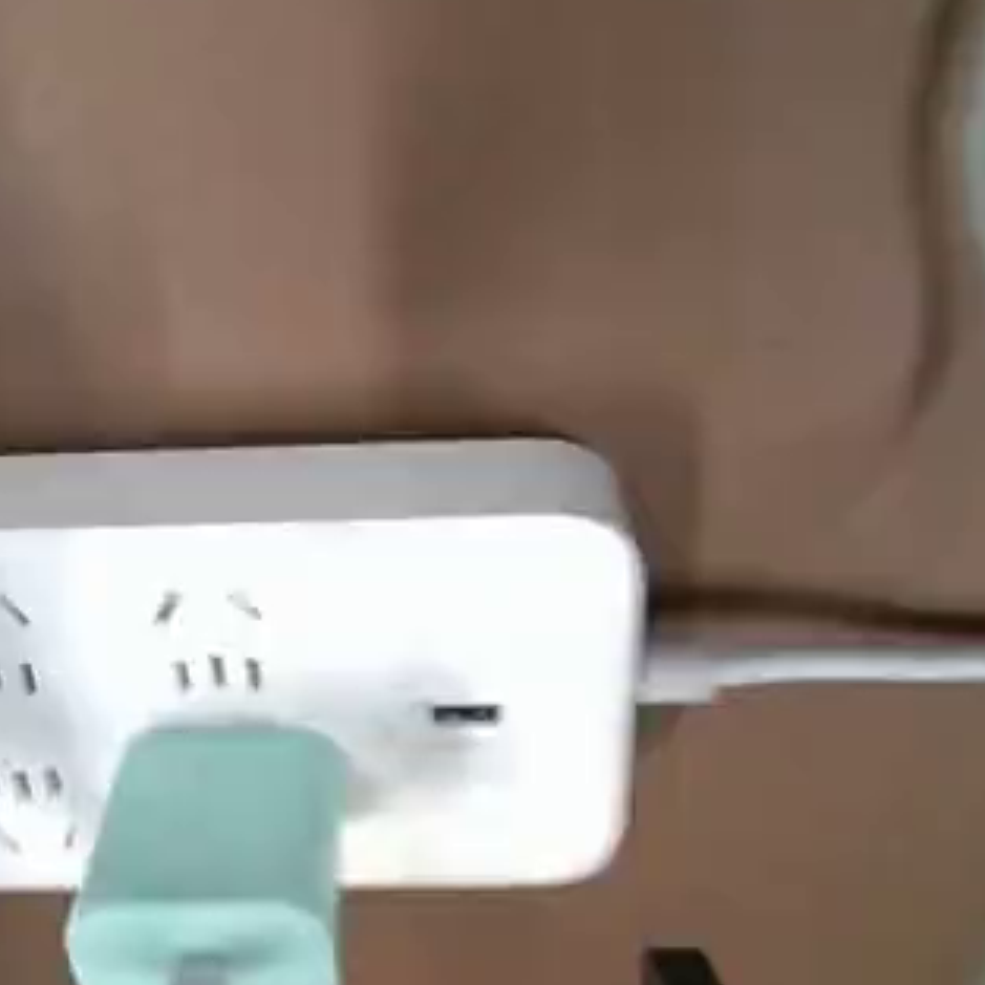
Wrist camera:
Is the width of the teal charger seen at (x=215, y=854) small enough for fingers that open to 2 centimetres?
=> nope
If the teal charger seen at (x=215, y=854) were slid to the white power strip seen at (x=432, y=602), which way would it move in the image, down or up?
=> up
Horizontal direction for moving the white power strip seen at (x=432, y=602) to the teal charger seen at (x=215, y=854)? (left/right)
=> left
